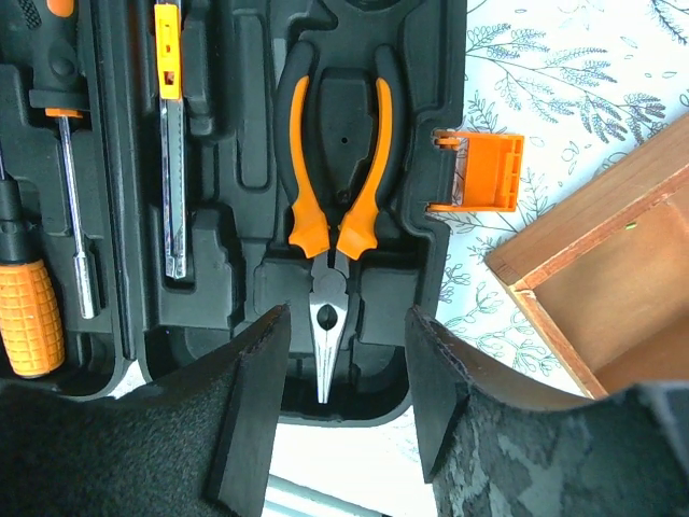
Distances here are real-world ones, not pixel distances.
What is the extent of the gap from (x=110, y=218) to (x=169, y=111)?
0.059m

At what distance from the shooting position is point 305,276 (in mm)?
202

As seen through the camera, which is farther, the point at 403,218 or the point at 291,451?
the point at 291,451

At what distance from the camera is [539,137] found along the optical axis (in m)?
0.201

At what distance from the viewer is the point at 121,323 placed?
208 millimetres

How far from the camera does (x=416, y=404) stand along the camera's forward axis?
12.4 cm

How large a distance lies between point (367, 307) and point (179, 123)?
12.0cm

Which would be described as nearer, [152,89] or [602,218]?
[602,218]

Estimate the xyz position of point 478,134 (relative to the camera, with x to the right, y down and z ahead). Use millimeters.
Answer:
(59, -59, 192)

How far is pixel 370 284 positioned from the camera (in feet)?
0.647

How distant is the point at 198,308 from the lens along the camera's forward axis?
0.685ft

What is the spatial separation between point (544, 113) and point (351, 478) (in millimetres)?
232

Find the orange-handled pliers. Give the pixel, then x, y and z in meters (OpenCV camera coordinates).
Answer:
(310, 228), at (-0.017, -0.015, 0.186)

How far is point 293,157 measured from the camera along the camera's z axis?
18.3 cm

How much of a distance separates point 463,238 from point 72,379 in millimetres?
229

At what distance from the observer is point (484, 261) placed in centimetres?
21.3

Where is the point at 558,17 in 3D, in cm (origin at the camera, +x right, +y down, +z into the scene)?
(9.5, -11.1, 18.8)
